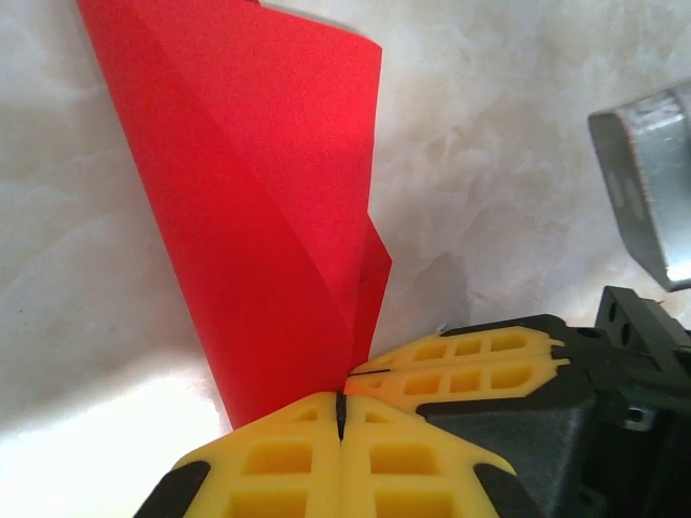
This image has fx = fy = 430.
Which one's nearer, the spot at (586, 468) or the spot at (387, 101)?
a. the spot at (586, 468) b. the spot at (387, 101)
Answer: a.
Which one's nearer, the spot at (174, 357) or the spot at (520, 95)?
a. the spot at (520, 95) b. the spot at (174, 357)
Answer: b.
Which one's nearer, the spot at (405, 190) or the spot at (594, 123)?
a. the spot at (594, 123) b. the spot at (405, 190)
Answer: a.
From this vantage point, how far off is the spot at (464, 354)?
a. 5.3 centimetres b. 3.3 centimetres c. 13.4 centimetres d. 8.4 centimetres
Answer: c.
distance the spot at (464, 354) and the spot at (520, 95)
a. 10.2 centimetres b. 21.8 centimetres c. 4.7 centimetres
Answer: a.
